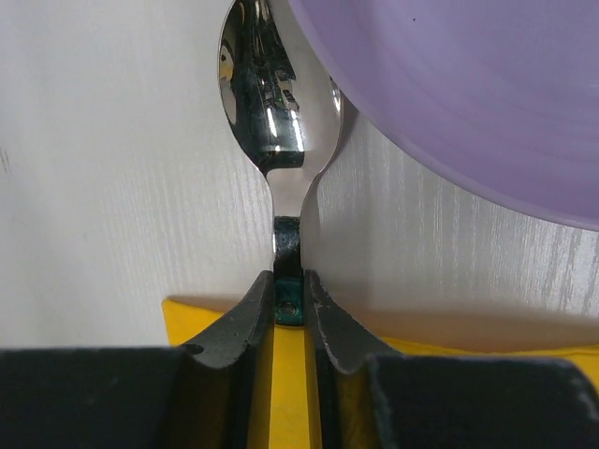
i need the depth for the spot at (x=30, y=43)
(in m) Roughly is fine. Format: JSON
Answer: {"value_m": 0.16}
How far from the spot at (x=540, y=379) is the spot at (x=264, y=189) (m)? Roughly is fine. Format: JSON
Answer: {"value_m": 0.12}
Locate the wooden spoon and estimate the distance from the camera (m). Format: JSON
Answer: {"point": null, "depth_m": null}
depth from camera for the purple plate seen at (x=468, y=103)
(in m) Roughly is fine. Format: JSON
Answer: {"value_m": 0.11}
Point to a spoon. Format: JSON
Answer: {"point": [277, 94]}
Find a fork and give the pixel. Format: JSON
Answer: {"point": null}
